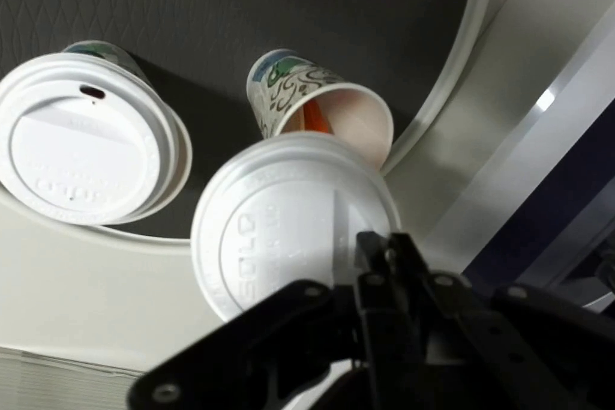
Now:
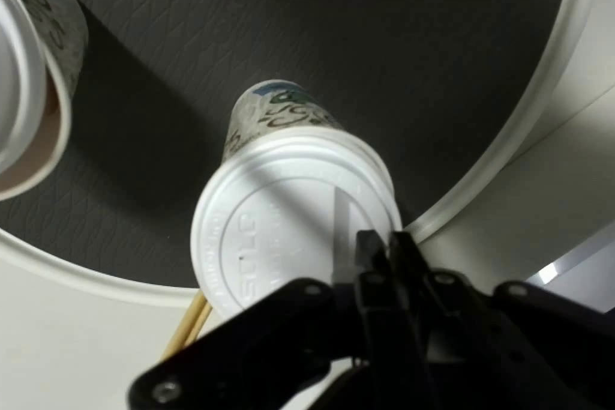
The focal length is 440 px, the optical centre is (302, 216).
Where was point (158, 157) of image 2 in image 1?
[214, 141]
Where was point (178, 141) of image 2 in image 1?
[224, 124]
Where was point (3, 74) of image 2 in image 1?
[160, 134]
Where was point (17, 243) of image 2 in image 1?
[137, 238]
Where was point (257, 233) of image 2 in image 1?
moved
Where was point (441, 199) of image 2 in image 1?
[430, 92]
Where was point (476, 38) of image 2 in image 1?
out of view
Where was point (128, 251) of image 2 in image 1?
hidden
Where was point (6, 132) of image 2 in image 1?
[168, 166]
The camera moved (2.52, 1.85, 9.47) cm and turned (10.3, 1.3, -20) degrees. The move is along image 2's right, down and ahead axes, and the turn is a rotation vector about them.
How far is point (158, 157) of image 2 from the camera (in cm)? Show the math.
In image 1: (214, 141)
Lens distortion: small
Without the rotation = (214, 141) rotated by (-10.3, -1.3, 20) degrees = (223, 192)
Parallax in x = 223 − 158 = 65 px
Pixels from centre = 223 − 302 = -79 px
Depth = (focal length × move right − pixels from centre × move ahead) / parallax = (440 × 2.52 − (-79) × 9.47) / 65 = (1108.8 − (-748.13)) / 65 = 1856.93 / 65 = 28.6 cm
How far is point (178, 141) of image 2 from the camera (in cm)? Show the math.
In image 1: (224, 124)
Lens distortion: small
Without the rotation = (224, 124) rotated by (-10.3, -1.3, 20) degrees = (238, 180)
Parallax in x = 238 − 178 = 60 px
Pixels from centre = 238 − 302 = -64 px
Depth = (focal length × move right − pixels from centre × move ahead) / parallax = (440 × 2.52 − (-64) × 9.47) / 60 = (1108.8 − (-606.08)) / 60 = 1714.88 / 60 = 28.6 cm
